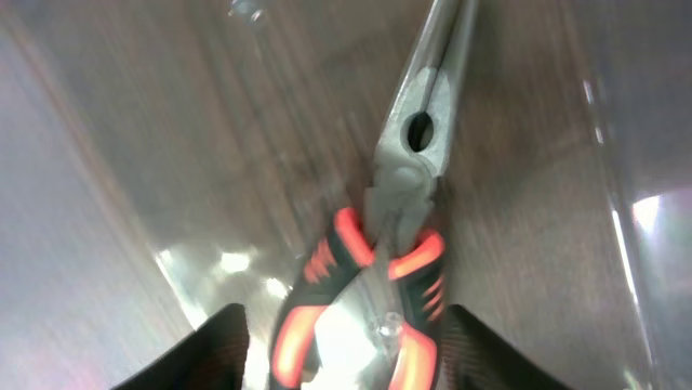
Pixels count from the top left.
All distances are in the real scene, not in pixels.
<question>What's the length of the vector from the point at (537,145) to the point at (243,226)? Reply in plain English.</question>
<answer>Roughly 10.3 centimeters.</answer>
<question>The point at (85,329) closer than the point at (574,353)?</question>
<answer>Nope.</answer>
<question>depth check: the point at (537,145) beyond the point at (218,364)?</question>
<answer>Yep.</answer>
